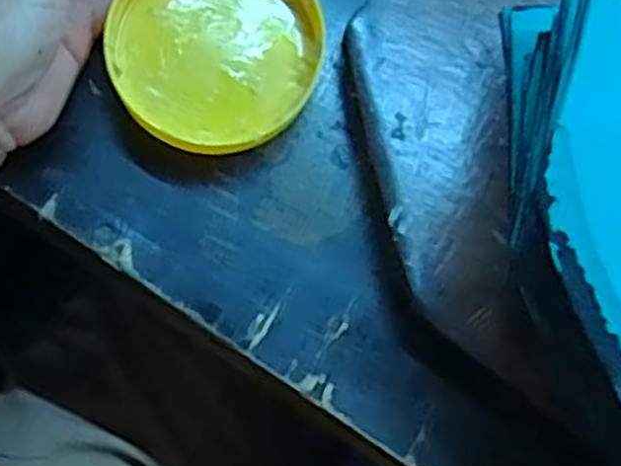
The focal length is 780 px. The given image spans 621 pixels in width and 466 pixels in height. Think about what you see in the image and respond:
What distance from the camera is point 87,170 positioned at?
1.089 feet

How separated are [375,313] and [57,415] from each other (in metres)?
0.19

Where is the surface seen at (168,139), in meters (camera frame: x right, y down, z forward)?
(-0.061, -0.040, 0.331)

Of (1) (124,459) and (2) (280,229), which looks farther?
(1) (124,459)

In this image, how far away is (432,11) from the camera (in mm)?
345

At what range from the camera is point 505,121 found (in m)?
0.34

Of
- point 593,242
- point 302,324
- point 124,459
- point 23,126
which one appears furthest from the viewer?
point 124,459

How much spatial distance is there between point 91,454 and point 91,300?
9.0cm

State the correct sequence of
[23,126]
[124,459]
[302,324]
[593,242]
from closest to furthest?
[593,242] → [23,126] → [302,324] → [124,459]

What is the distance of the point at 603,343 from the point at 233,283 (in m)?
0.14

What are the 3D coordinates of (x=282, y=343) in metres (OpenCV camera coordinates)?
(-0.012, 0.045, 0.325)

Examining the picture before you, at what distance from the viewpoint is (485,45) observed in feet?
1.13

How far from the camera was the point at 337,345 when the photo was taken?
0.33 m

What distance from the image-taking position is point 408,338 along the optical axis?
333 mm

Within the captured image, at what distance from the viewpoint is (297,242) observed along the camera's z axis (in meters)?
0.34

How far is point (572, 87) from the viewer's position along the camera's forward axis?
26.9 cm

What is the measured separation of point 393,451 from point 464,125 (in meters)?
0.14

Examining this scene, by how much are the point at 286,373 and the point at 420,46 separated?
149 mm

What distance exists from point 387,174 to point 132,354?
18.8 cm

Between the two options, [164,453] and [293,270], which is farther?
[164,453]

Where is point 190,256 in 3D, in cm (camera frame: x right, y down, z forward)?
(-5.1, 1.0, 32.9)

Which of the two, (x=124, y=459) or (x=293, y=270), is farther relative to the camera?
(x=124, y=459)

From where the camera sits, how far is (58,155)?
33.2 cm
